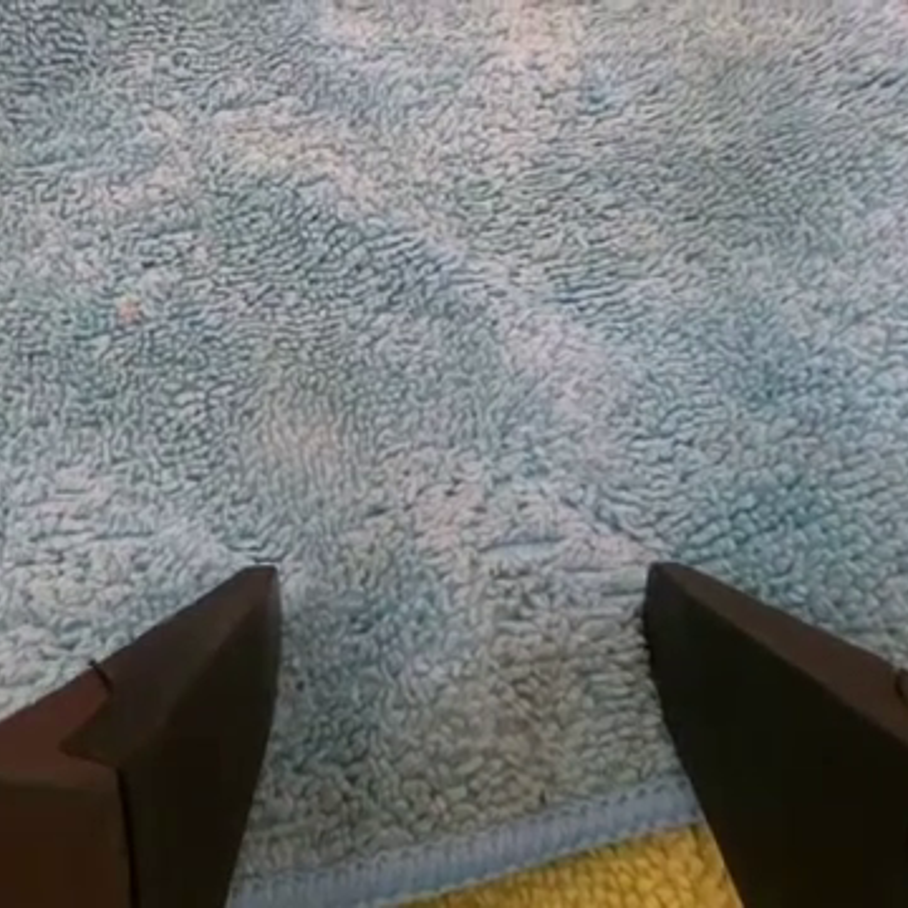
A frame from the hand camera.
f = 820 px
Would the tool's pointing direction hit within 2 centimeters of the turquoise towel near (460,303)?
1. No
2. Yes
1
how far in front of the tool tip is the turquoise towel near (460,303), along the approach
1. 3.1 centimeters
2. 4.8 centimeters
2
